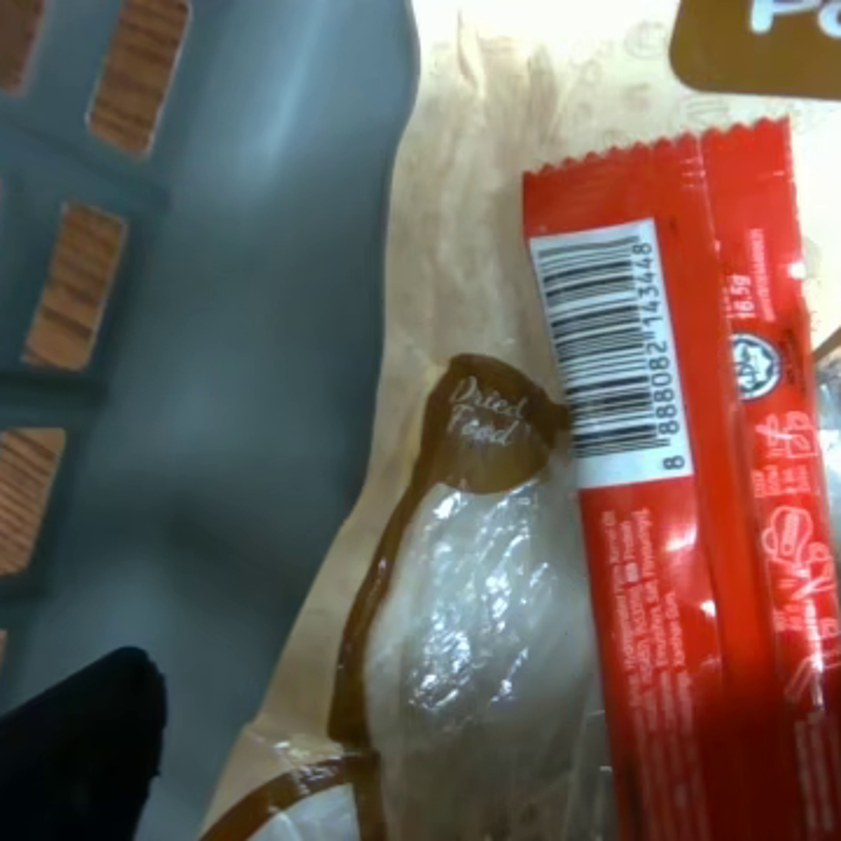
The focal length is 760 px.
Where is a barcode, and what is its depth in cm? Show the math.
Pixel: (599, 269)
Opposite edges: (591, 231), (633, 482)
Size in pixels = √((633 − 591)² + (482 − 231)²) = 254 px
Actual size ≈ 2.9 cm
Distance from the camera = focal length × actual size ÷ size in pixels = 760 × 2.9 ÷ 254 = 8.7 cm
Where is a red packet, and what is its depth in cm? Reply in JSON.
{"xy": [718, 781], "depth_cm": 8.3}
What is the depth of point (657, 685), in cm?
8.5
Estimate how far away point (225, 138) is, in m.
0.127
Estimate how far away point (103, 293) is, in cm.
12.7
